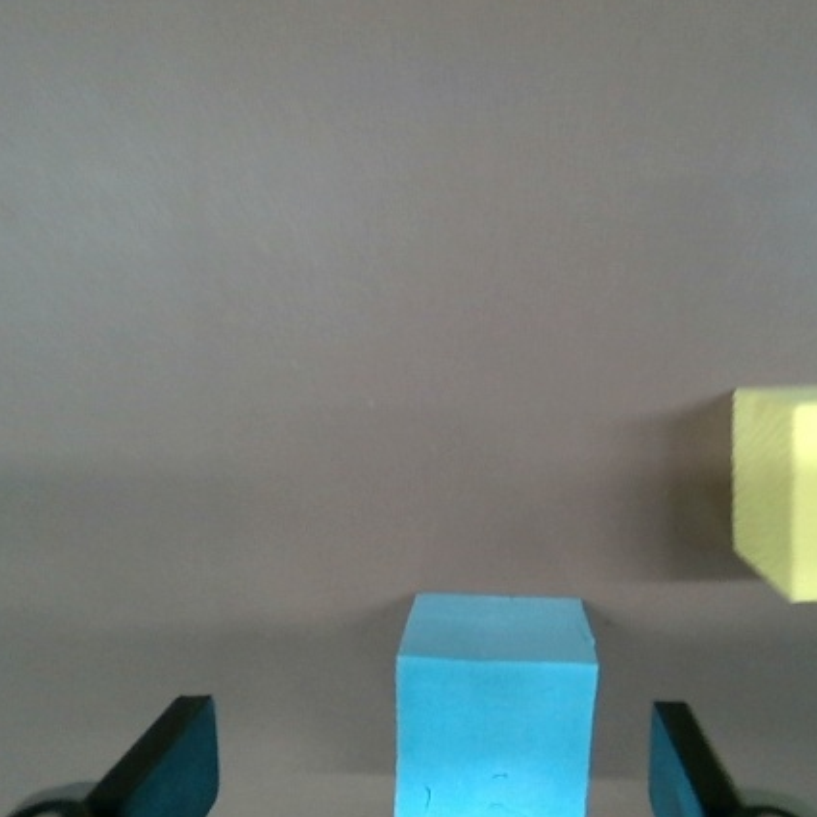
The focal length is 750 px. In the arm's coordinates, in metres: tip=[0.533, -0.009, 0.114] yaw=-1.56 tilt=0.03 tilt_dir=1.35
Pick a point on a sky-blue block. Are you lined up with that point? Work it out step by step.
Sky-blue block: pixel (495, 673)
Going straight down, the gripper lands at: (465, 575)
Gap right in the picture ≈ 0.011 m
Gap up in the picture ≈ -0.014 m
Picture right, in the arm's axes = (cos(yaw), sin(yaw)) = (cos(-1.56), sin(-1.56)) = (0.011, -1.000)
Picture up, in the arm's axes = (-sin(yaw), cos(yaw)) = (1.000, 0.011)
Move = gap right × picture right + gap up × picture up = 0.011 × (0.011, -1.000) + (-0.014) × (1.000, 0.011) = (-0.014, -0.011) m
New position = tip + move = (0.533, -0.009) + (-0.014, -0.011) = (0.519, -0.020) m
Length of the move = √((-0.014)² + (-0.011)²) = 0.018 m
Lined up (within 0.02 m)? 0.018 < 0.02, so yes
